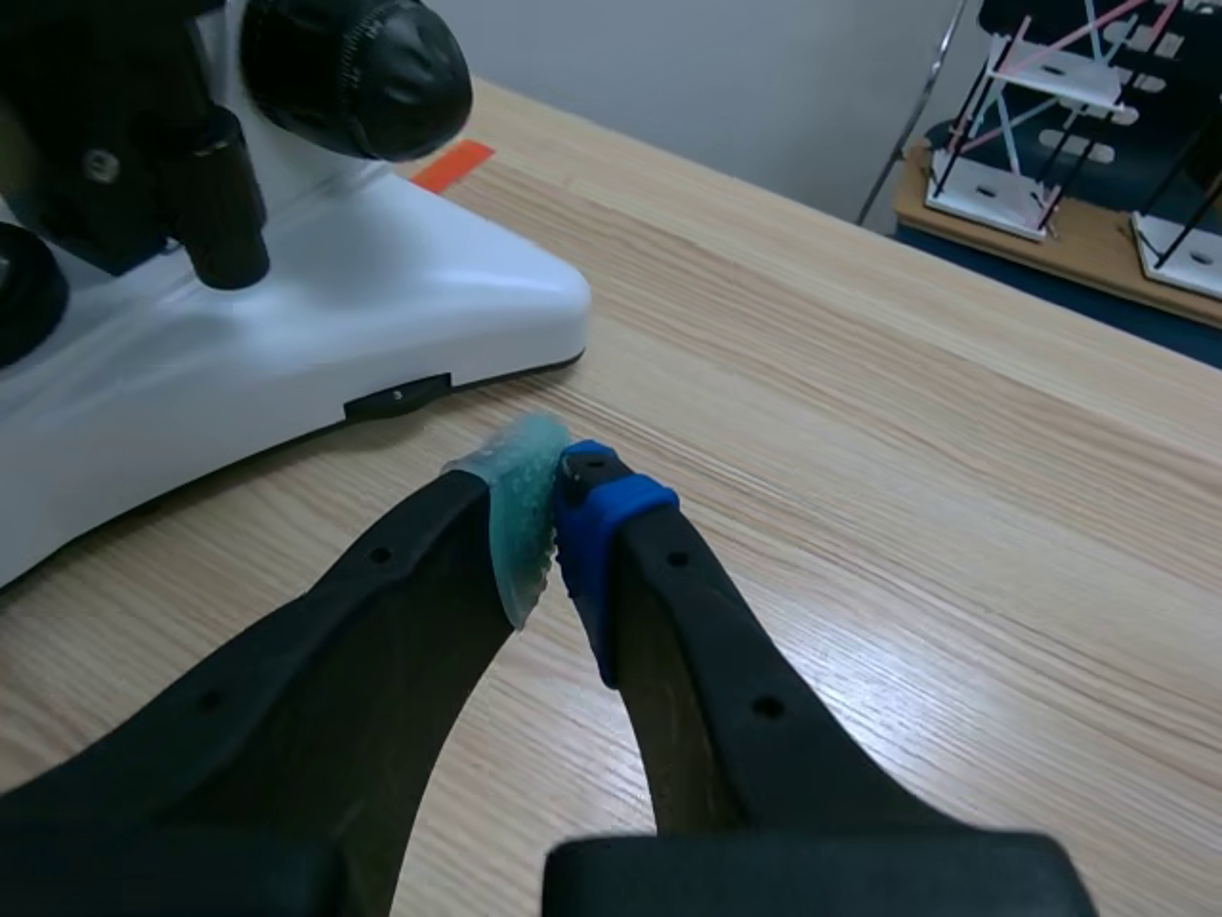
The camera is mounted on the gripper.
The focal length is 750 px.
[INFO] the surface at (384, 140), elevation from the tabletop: 11 centimeters
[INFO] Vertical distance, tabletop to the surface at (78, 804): 18 centimeters
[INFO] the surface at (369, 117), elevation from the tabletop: 12 centimeters
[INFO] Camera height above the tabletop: 25 centimeters
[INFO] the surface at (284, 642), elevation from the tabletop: 17 centimeters
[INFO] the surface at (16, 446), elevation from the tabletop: 6 centimeters
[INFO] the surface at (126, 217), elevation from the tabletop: 9 centimeters
